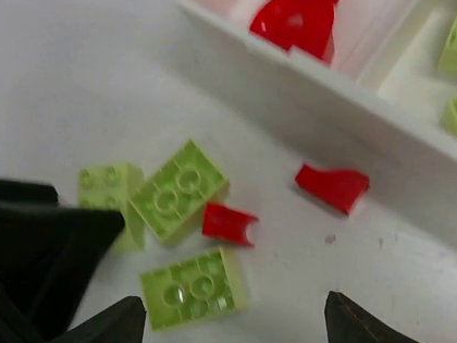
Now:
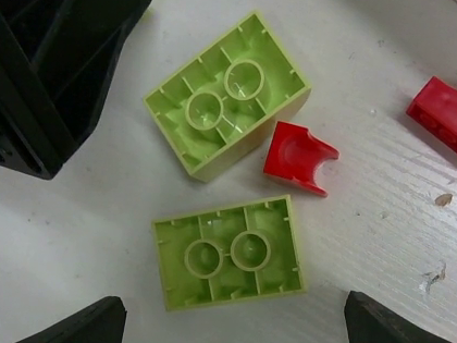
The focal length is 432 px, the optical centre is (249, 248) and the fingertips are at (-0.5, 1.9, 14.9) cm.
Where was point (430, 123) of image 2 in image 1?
[311, 192]
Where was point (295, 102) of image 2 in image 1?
[223, 189]
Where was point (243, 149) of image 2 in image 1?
[195, 222]
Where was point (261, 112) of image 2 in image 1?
[202, 198]
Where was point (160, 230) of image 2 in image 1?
[145, 280]
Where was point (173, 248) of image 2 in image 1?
[154, 291]
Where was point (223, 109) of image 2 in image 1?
[178, 198]
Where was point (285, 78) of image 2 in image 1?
[215, 175]
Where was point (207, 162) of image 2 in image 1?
[171, 232]
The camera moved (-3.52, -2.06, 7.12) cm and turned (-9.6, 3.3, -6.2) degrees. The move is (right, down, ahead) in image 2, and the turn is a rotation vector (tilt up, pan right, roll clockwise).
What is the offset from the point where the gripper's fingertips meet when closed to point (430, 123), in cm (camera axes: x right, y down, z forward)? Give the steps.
In image 1: (311, 192)
Lens distortion: small
With the camera's turn undone = (311, 192) rotated by (9.6, -3.3, 6.2) degrees = (297, 123)
Disparity in x = 297 - 430 = -133 px
Pixels from centre = 297 - 249 = 48 px
Depth = (focal length * move right - pixels from centre * move ahead) / disparity = (432 * (-3.52) - 48 * 7.12) / (-133) = (-1520.64 - 341.76) / (-133) = -1862.4 / (-133) = 14.0 cm
Right of the camera = (x - centre x) * depth / focal length = (430 - 249) * 14.0 / 432 = 5.9 cm
Down from the camera = (y - centre y) * depth / focal length = (123 - 248) * 14.0 / 432 = -4.1 cm
From the fingertips = (right, down, depth) - fingertips = (5.9, -4.1, 14.0) - (-0.5, 1.9, 14.9) = (6.4, -6.0, -0.9) cm
Between the fingers? no
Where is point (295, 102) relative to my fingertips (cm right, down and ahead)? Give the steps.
In image 1: (223, 189)
Lens distortion: small
With the camera's turn undone = (223, 189) rotated by (9.6, -3.3, 6.2) degrees = (207, 108)
Disparity in x = 207 - 295 = -88 px
Pixels from centre = 207 - 249 = -42 px
Depth = (focal length * move right - pixels from centre * move ahead) / disparity = (432 * (-3.52) - (-42) * 7.12) / (-88) = (-1520.64 - (-299.04)) / (-88) = -1221.6 / (-88) = 13.9 cm
Right of the camera = (x - centre x) * depth / focal length = (295 - 249) * 13.9 / 432 = 1.5 cm
Down from the camera = (y - centre y) * depth / focal length = (102 - 248) * 13.9 / 432 = -4.7 cm
From the fingertips = (right, down, depth) - fingertips = (1.5, -4.7, 13.9) - (-0.5, 1.9, 14.9) = (2.0, -6.6, -1.0) cm
Between the fingers? no
